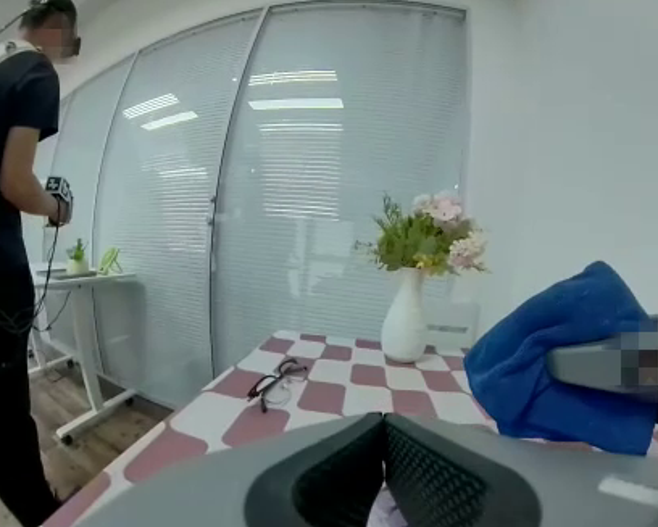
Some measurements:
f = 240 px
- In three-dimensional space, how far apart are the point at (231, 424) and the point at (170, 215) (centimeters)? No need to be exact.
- Approx. 129 cm
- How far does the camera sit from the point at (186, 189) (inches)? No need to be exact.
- Approx. 47 in
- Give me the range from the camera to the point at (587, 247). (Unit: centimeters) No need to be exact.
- Approx. 46 cm
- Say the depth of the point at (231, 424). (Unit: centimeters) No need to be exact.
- Approx. 25 cm
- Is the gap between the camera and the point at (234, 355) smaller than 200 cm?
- Yes
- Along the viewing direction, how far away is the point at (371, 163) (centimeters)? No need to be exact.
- Approx. 100 cm
